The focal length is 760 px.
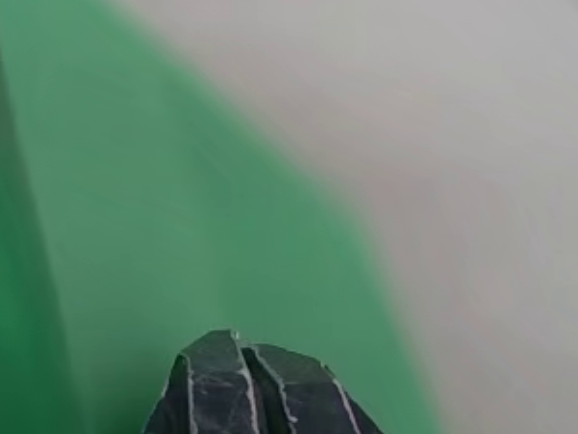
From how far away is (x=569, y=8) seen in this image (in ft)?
0.919

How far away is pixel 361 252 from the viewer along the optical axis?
158mm

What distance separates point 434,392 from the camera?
14.1 cm

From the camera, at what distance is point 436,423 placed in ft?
0.449

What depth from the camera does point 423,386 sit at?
0.461 feet

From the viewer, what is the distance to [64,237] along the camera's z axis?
4.58 inches

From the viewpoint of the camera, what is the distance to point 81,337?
10.5 centimetres
